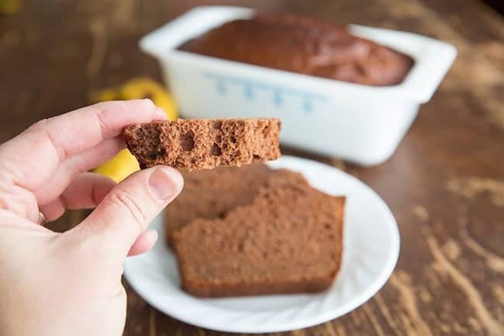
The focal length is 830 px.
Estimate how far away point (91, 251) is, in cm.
42.1
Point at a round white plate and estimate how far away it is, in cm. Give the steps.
Position in the image: (298, 308)
Opposite edges: (154, 306), (396, 233)
Apparent span = sqrt((396 - 154)**2 + (306 - 233)**2) = 253 px
Real span ~ 16.6 cm
Distance = focal length * real span / apparent span = 830 * 16.6 / 253 = 54.5 cm
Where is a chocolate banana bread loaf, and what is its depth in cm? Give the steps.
Position in the image: (302, 49)
Opposite edges: (179, 46), (412, 65)
Apparent span = sqrt((412 - 179)**2 + (65 - 46)**2) = 234 px
Real span ~ 19.2 cm
Distance = focal length * real span / apparent span = 830 * 19.2 / 234 = 68.1 cm
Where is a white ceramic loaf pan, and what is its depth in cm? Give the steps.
Position in the image: (301, 95)
Opposite edges: (140, 46), (417, 109)
Apparent span = sqrt((417 - 140)**2 + (109 - 46)**2) = 284 px
Real span ~ 23.1 cm
Distance = focal length * real span / apparent span = 830 * 23.1 / 284 = 67.5 cm
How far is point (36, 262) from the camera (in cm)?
41.7
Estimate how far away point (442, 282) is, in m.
0.562
